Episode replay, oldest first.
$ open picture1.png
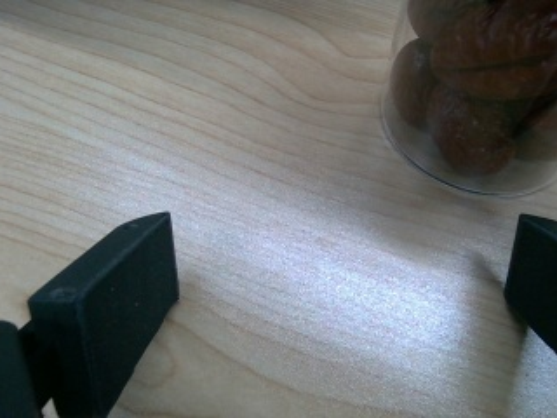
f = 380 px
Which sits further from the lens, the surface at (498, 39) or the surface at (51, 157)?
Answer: surface at (51, 157)
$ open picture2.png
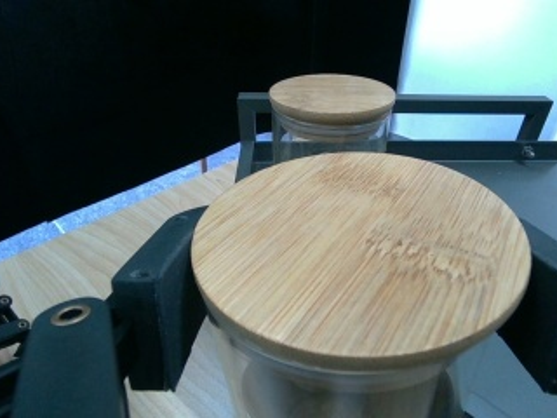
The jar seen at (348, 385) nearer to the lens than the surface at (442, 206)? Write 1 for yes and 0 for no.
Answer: 1
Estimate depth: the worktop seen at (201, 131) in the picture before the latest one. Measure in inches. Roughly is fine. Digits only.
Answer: 6
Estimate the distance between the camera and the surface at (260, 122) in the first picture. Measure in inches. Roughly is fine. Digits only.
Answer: 6
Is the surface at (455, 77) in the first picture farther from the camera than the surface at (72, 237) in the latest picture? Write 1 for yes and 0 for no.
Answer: 0
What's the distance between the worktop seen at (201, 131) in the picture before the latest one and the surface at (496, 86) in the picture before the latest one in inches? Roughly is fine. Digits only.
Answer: 4
